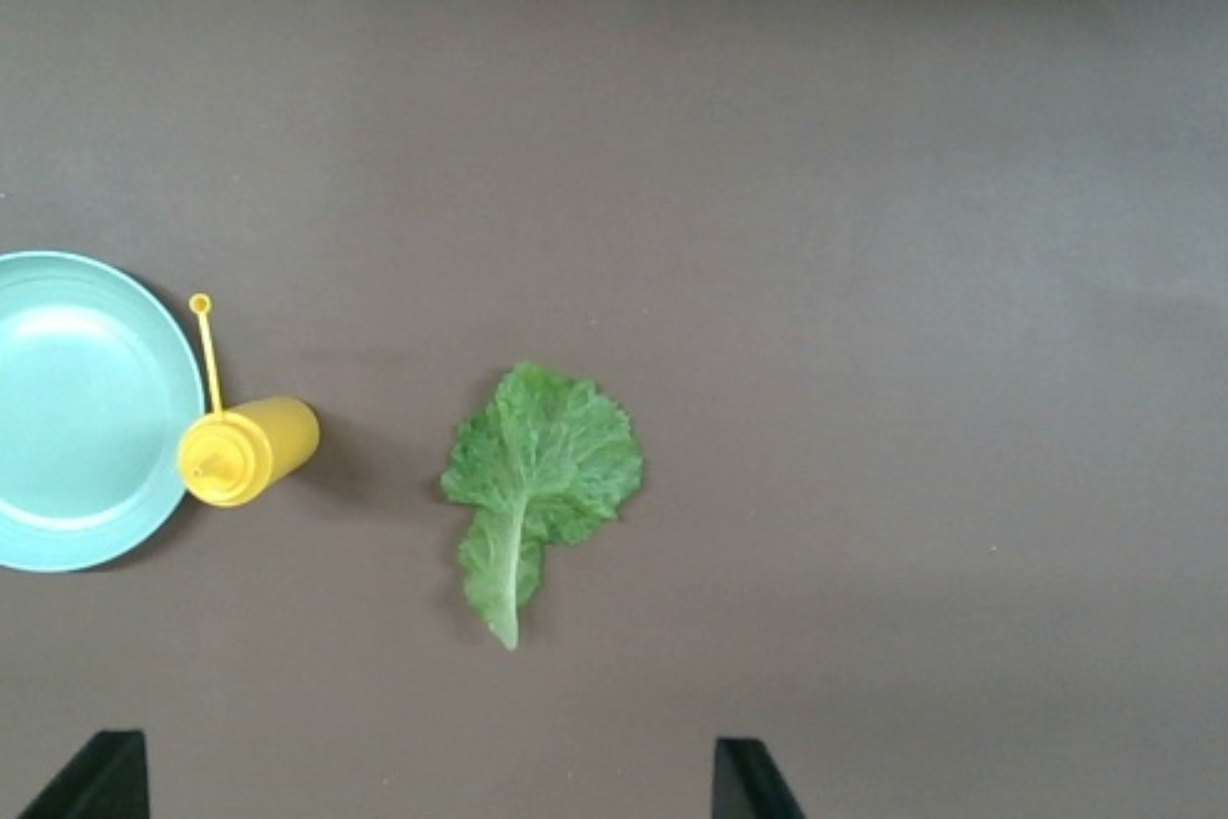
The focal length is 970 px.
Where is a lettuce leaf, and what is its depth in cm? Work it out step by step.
Pixel: (544, 464)
Edges: (463, 569), (600, 391)
Span in pixels = √((600 − 463)² + (569 − 391)²) = 225 px
Physical span ≈ 14.1 cm
Depth = focal length × physical span / span in pixels = 970 × 14.1 / 225 = 60.8 cm
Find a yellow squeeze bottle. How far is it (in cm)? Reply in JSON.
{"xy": [235, 451], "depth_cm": 46.5}
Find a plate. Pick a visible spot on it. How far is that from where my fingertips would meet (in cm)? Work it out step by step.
Where the fingertips would meet: at (441, 758), depth ≈ 16.4 cm
Plate: at (41, 379), depth ≈ 60.4 cm
Forward = object depth − fingertip depth = 60.4 − 16.4 = 44.0 cm
Right of the fingertips ≈ -28.1 cm
Down from the fingertips ≈ -7.8 cm
Distance = √(forward² + right² + down²) = √(44.0² + (-28.1)² + (-7.8)²) = 52.8 cm
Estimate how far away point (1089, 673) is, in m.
0.628
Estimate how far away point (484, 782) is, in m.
0.630
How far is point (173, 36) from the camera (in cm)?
59.8
